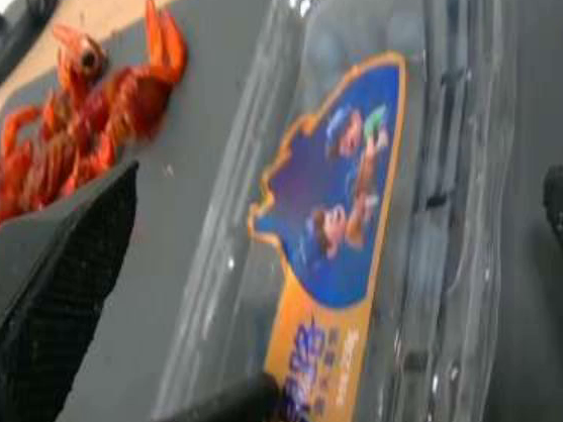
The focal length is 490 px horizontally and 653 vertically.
> So how far away from us is pixel (x=482, y=405) in this picture?
I'd estimate 13.3 cm.
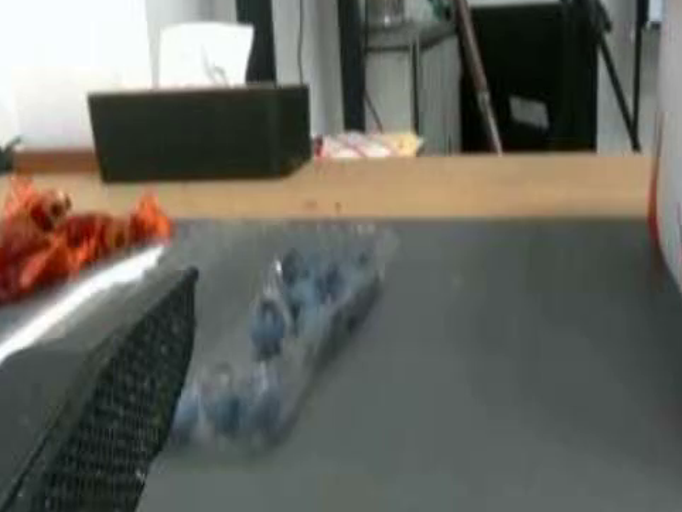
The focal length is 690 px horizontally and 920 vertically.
> So how far away from us is pixel (x=440, y=429) in this picture?
I'd estimate 29.8 cm.
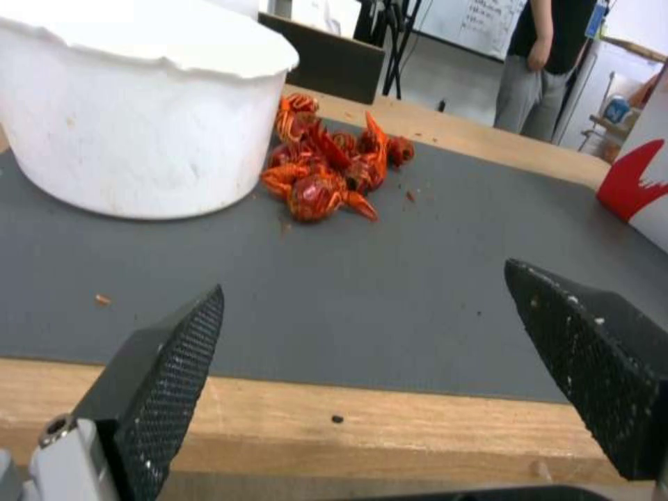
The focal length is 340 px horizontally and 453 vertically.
> So how far away from us is pixel (x=629, y=225) in this picture?
I'd estimate 51.5 cm.
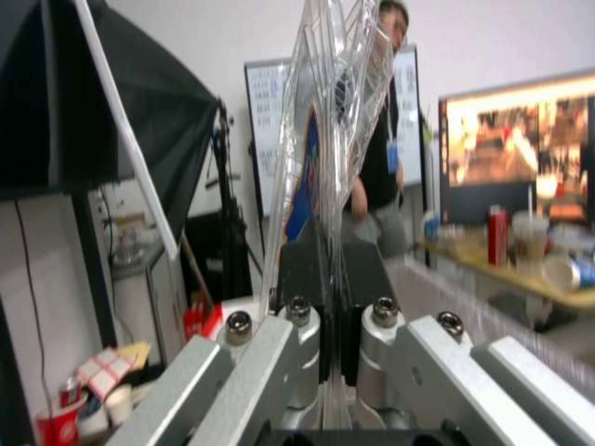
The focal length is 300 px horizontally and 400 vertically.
> So how far away from us is pixel (x=98, y=227) in this picture?
I'd estimate 114.3 cm.
